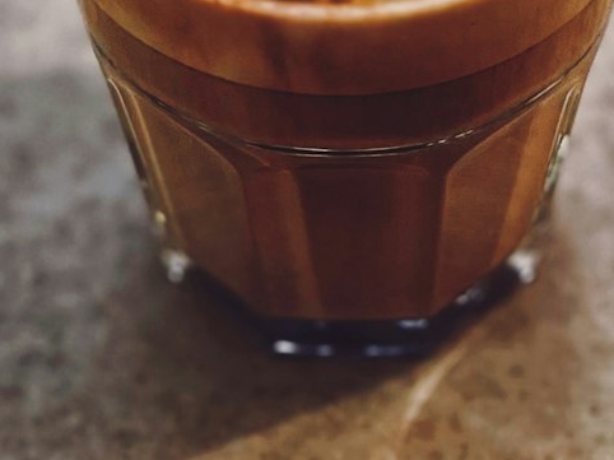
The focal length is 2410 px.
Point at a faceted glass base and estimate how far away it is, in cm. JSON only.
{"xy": [371, 329], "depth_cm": 32.4}
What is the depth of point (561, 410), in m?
0.317
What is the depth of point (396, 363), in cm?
32.4
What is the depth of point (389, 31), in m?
0.273
